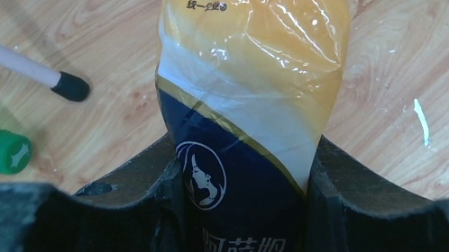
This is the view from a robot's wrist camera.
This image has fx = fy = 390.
<question>How far are you from the capless amber bottle @ 253,38? Measure from the fingertips.
A: 0.071 m
B: 0.145 m</question>
<answer>A</answer>
